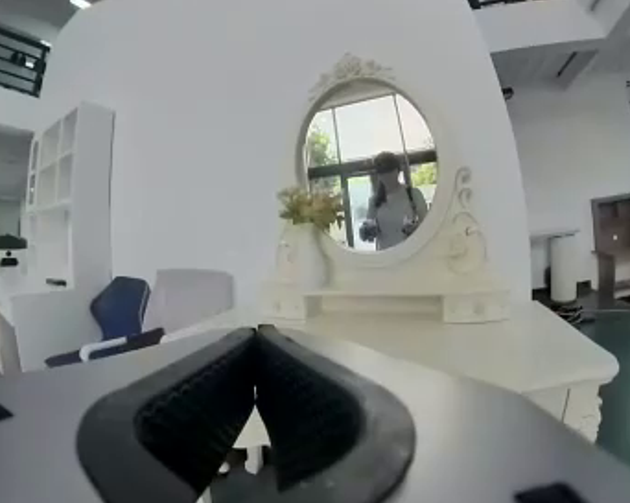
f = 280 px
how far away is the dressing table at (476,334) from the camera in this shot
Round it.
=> approx. 65 cm
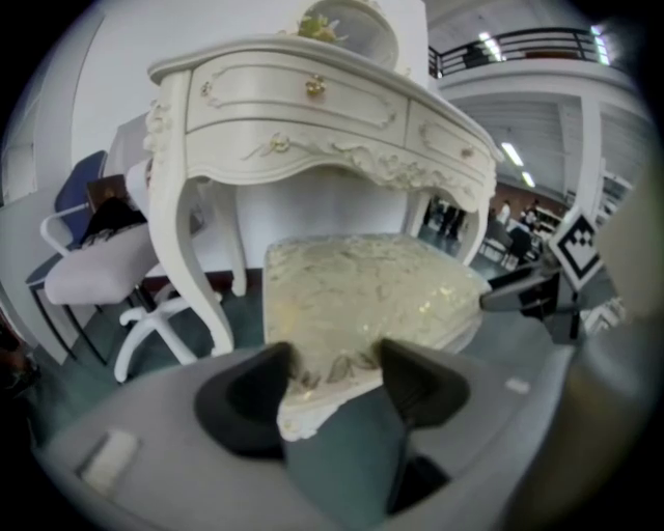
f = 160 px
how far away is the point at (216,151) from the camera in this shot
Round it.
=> approx. 17 cm
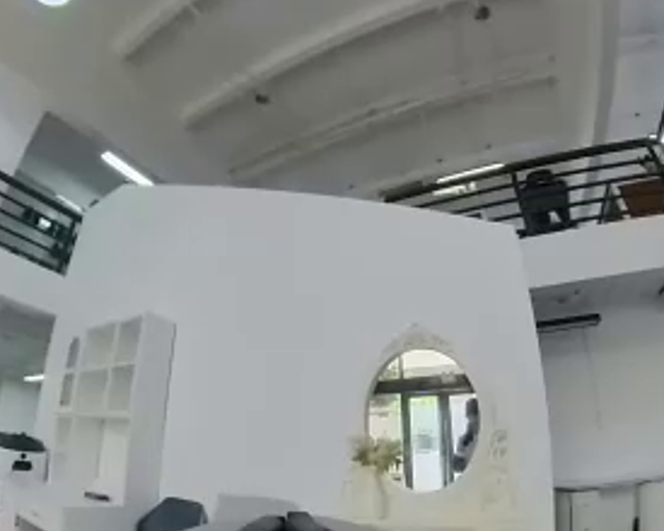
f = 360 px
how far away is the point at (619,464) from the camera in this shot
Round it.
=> approx. 278 cm
